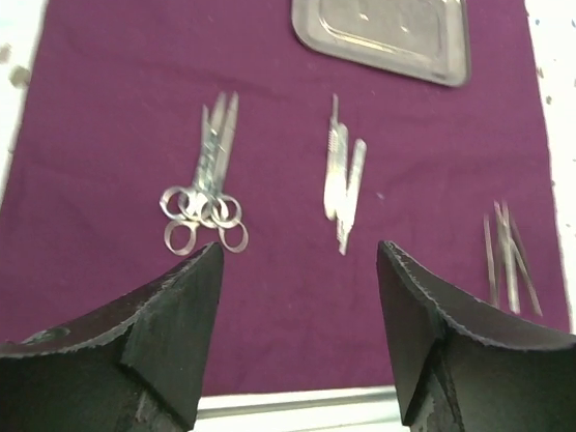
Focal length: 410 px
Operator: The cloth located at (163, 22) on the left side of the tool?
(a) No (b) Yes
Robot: b
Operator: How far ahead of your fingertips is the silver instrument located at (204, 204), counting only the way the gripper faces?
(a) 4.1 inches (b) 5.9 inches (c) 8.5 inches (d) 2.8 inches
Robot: b
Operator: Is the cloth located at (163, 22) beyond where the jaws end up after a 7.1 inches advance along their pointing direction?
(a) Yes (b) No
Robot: a
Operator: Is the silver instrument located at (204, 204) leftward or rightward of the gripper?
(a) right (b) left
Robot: b
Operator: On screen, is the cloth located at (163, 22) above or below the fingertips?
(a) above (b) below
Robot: a
